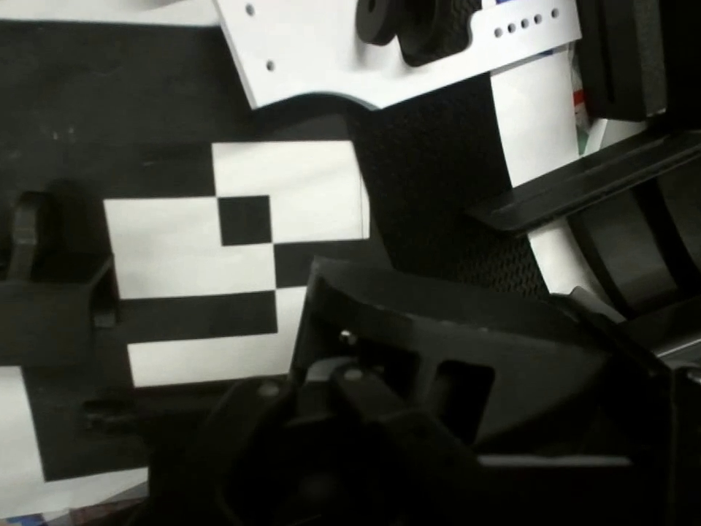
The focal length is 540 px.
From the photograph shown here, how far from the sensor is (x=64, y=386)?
0.772ft

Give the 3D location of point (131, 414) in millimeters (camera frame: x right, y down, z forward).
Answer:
(-94, 65, 238)

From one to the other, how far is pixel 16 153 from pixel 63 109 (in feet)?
0.078

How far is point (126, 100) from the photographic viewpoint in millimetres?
203

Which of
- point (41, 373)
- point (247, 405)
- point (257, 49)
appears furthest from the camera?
point (41, 373)

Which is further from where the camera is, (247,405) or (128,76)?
(128,76)

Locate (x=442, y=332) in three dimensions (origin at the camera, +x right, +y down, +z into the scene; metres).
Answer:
(0.023, 0.017, 0.129)

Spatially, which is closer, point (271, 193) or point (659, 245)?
point (271, 193)

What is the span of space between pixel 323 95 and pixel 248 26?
0.139ft

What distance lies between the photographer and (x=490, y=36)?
8.38 inches

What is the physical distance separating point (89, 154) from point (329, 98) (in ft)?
0.303

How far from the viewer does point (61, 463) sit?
0.245 m

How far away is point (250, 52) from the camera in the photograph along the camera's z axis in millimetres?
180

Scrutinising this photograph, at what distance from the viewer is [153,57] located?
7.85 inches

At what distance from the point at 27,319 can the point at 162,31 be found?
110 millimetres

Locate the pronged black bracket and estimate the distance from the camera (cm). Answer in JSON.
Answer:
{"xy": [12, 322], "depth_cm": 18.9}

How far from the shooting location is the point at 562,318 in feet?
0.513

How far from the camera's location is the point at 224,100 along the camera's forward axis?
8.20 inches
